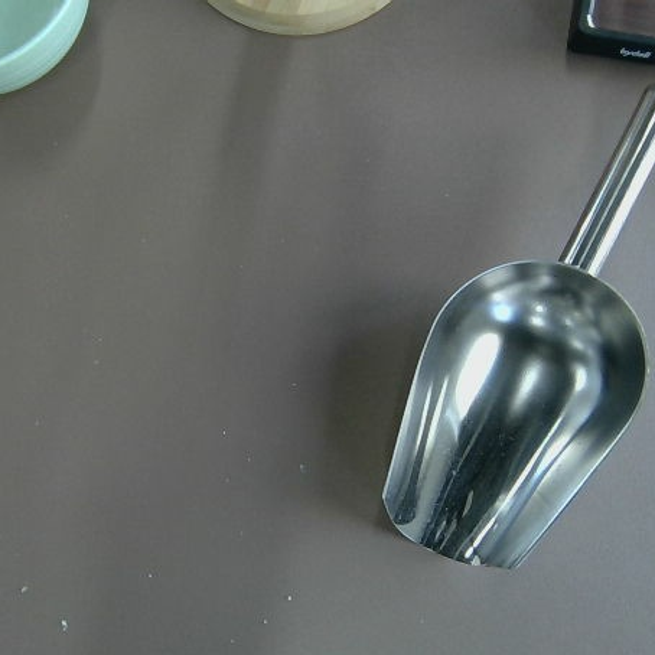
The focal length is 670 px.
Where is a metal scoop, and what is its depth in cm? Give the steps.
Position in the image: (528, 383)
Edge pixels: (488, 271), (643, 390)
Size in pixels = √((643 − 488)² + (390 − 271)²) = 195 px
Real size ≈ 8.6 cm
Depth = focal length × real size / size in pixels = 670 × 8.6 / 195 = 29.5 cm
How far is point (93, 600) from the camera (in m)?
0.333
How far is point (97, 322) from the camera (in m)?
0.356
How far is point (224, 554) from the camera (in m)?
0.334
